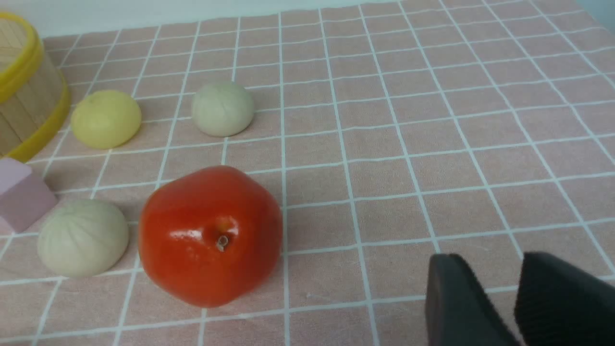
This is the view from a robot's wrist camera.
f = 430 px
Question: Estimate the red fruit's real width, not how big it looks in the image. In metres, please.
Answer: 0.076 m

Question: From where this photo was taken, how far away is the red fruit in metres?
Answer: 0.212 m

